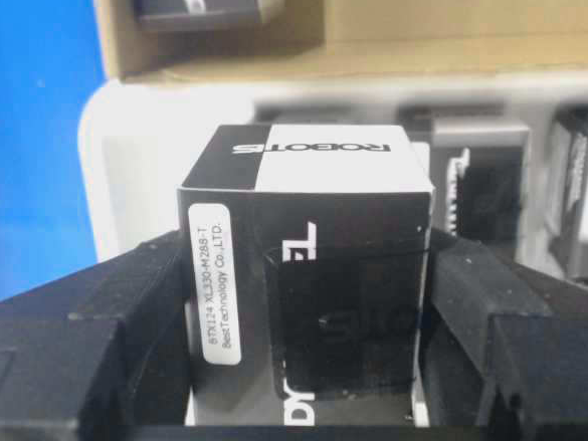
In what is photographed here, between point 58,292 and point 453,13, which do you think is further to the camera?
point 453,13

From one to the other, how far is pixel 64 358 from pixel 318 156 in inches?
2.93

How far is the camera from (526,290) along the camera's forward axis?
101 millimetres

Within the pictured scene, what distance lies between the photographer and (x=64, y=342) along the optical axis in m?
0.082

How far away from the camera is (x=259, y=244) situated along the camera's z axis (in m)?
0.123

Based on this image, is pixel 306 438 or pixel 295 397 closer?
pixel 306 438

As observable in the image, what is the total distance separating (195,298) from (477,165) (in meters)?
0.093

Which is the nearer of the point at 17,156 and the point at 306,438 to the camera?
the point at 306,438

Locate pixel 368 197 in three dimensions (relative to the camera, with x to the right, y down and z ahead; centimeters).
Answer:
(1.3, -0.4, 11.7)

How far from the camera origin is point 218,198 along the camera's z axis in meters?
0.120

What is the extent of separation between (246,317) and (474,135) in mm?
88

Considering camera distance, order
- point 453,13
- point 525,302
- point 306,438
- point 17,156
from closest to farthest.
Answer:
point 306,438, point 525,302, point 453,13, point 17,156

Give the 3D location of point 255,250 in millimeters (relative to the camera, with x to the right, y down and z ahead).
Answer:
(-7, 6, 123)

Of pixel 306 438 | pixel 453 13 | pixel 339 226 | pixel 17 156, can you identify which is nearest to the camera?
pixel 306 438

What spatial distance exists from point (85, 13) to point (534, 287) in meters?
0.251

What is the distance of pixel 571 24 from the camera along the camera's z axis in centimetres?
26.4

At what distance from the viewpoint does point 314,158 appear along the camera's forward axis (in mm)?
136

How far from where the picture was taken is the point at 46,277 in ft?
1.126

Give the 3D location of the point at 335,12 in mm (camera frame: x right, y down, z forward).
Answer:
(17, -87, 273)

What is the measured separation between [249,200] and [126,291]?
0.030m

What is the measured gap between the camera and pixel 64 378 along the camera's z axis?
0.243 ft

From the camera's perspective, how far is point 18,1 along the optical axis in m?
0.302
